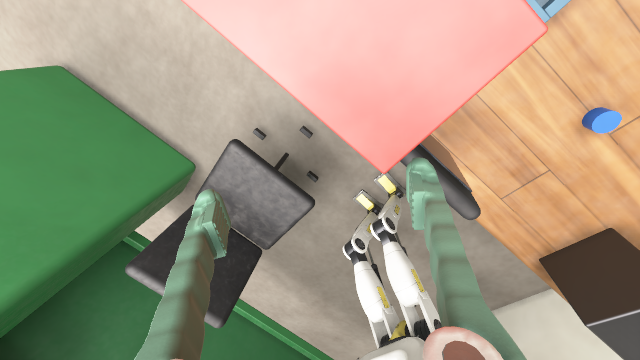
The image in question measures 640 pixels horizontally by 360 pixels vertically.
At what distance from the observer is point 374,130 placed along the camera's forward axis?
135 mm

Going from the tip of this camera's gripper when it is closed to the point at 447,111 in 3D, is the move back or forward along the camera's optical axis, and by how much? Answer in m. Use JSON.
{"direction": "back", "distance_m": 0.052}

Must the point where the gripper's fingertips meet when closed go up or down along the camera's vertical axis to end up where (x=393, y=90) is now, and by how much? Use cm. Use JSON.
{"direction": "up", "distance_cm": 5.4}

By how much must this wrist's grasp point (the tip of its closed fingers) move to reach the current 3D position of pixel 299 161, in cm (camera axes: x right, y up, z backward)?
(-13.5, 13.5, -152.7)

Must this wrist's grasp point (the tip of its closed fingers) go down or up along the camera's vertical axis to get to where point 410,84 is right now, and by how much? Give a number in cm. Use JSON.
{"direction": "up", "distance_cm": 5.6}

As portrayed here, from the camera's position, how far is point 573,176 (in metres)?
0.597

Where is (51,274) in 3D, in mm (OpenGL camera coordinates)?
(-1112, -391, -1042)

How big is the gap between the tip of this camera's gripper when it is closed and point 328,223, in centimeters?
177.5

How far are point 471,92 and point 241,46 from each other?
0.115 metres

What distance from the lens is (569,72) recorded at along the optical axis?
502mm

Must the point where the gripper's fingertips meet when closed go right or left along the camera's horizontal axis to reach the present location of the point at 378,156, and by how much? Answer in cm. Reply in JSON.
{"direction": "right", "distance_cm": 3.7}

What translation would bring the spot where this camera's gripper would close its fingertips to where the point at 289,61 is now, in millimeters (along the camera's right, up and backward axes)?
(-12, 69, 50)

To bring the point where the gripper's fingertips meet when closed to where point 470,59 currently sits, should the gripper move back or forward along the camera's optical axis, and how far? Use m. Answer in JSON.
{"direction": "back", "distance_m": 0.063}

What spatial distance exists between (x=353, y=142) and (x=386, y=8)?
0.206 feet

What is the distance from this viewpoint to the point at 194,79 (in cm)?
156.3

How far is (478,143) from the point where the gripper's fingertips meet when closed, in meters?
0.581

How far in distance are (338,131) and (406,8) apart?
0.205ft

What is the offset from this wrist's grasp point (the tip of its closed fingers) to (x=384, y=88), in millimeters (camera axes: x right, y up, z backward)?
(36, 55, 52)

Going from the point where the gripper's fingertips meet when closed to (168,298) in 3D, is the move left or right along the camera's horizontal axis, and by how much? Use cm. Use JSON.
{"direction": "left", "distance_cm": 5.4}

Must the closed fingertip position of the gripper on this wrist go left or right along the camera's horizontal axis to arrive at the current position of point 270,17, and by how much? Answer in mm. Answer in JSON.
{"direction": "left", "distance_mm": 20}
